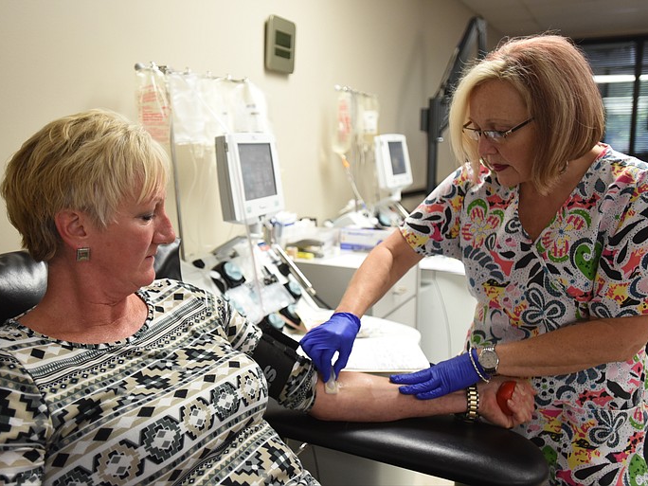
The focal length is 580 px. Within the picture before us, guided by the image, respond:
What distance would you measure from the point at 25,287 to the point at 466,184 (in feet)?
3.23

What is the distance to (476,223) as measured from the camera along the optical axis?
4.48 feet

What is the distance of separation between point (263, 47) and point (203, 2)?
0.41 m

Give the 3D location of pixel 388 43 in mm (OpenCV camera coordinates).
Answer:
(416, -1285, 3736)

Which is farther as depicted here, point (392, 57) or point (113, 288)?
point (392, 57)

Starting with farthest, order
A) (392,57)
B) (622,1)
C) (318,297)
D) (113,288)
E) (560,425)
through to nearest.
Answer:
1. (622,1)
2. (392,57)
3. (318,297)
4. (560,425)
5. (113,288)

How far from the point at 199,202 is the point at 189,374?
3.92 ft

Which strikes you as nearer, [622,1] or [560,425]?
[560,425]

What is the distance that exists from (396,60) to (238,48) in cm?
186

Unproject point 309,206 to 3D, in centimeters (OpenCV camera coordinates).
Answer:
(-7, -19, 292)

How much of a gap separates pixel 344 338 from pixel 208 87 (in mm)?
1028

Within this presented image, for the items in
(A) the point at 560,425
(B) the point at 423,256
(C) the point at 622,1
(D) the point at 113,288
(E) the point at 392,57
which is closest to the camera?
(D) the point at 113,288

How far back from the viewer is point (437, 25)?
4610 millimetres

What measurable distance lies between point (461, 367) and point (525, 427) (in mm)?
196

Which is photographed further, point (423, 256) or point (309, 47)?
point (309, 47)

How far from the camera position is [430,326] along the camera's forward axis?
2.90 m

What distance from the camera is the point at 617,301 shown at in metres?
1.15

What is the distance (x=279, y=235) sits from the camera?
228 centimetres

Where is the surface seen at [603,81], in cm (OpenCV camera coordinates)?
(324, -189, 682)

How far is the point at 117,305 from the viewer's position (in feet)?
3.41

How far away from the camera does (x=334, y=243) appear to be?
266cm

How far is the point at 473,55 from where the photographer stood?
4997 mm

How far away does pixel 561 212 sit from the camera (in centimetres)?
121
